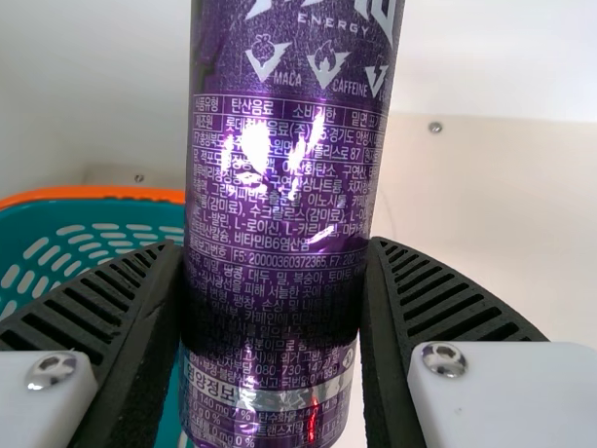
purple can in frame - Y
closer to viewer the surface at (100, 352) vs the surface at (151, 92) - the surface at (100, 352)
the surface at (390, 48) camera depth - 9.4 centimetres
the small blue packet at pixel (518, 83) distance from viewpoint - not visible
